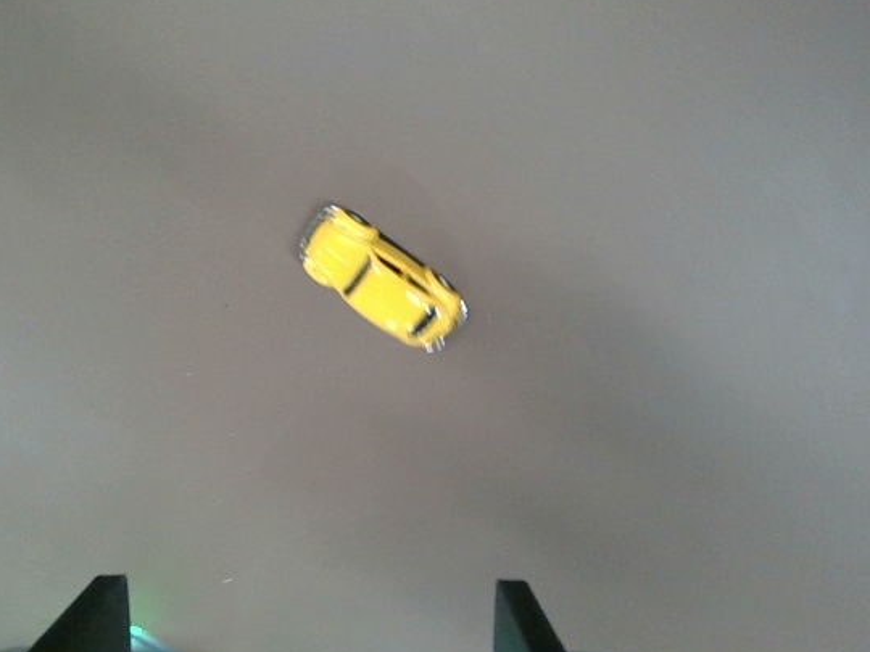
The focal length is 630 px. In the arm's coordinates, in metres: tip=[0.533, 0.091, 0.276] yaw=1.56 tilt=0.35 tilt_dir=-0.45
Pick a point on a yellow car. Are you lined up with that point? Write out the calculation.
Yellow car: pixel (398, 292)
Spot straight below the gripper: (395, 303)
Gap right in the image ≈ 0.002 m
Gap up in the image ≈ 0.007 m
Image right, in the arm's axes = (cos(yaw), sin(yaw)) = (cos(1.56), sin(1.56)) = (0.011, 1.000)
Image up, in the arm's axes = (-sin(yaw), cos(yaw)) = (-1.000, 0.011)
Move = gap right × image right + gap up × image up = 0.002 × (0.011, 1.000) + 0.007 × (-1.000, 0.011) = (-0.007, 0.002) m
Target = tip + move = (0.533, 0.091) + (-0.007, 0.002) = (0.526, 0.093) m
Length of the move = √((-0.007)² + 0.002²) = 0.007 m
Lined up (within 0.02 m)? 0.007 < 0.02, so yes
